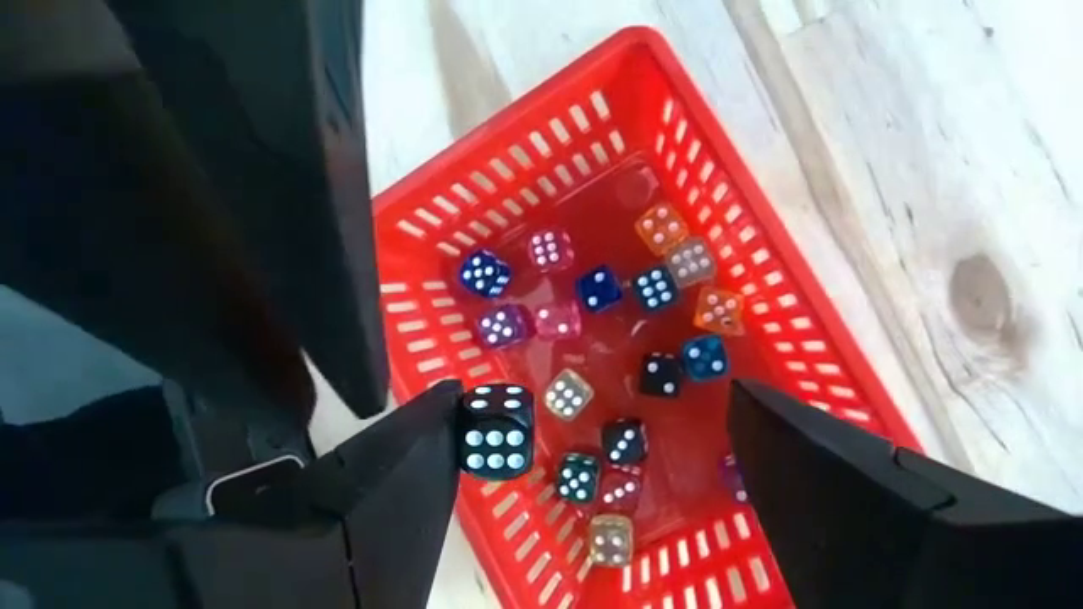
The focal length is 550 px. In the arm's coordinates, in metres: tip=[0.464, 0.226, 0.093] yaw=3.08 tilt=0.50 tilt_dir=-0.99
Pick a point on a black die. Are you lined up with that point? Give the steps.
Black die: pixel (494, 422)
Going straight down, the gripper lands at: (656, 367)
Gap right in the image: about -0.017 m
Gap up in the image: about -0.004 m
Image right, in the arm's axes = (cos(yaw), sin(yaw)) = (cos(3.08), sin(3.08)) = (-0.998, 0.062)
Image up, in the arm's axes = (-sin(yaw), cos(yaw)) = (-0.062, -0.998)
Move = gap right * image right + gap up * image up = -0.017 * (-0.998, 0.062) + (-0.004) * (-0.062, -0.998) = (0.017, 0.003) m
Goal = tip + move = (0.464, 0.226) + (0.017, 0.003) = (0.481, 0.229) m
Distance to move = sqrt(0.017^2 + 0.003^2) = 0.017 m
Lined up (within 0.02 m)? 0.017 < 0.02, so yes
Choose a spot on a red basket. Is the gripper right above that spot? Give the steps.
Red basket: pixel (606, 144)
Going straight down, the gripper lands at: (656, 367)
Gap right in the image: about -0.016 m
Gap up in the image: about 0.074 m
Image right, in the arm's axes = (cos(yaw), sin(yaw)) = (cos(3.08), sin(3.08)) = (-0.998, 0.062)
Image up, in the arm's axes = (-sin(yaw), cos(yaw)) = (-0.062, -0.998)
Move = gap right * image right + gap up * image up = -0.016 * (-0.998, 0.062) + 0.074 * (-0.062, -0.998) = (0.011, -0.075) m
Goal = tip + move = (0.464, 0.226) + (0.011, -0.075) = (0.475, 0.151) m
Distance to move = sqrt(0.011^2 + (-0.075)^2) = 0.076 m
Lined up (within 0.02 m)? 0.076 >= 0.02, so no
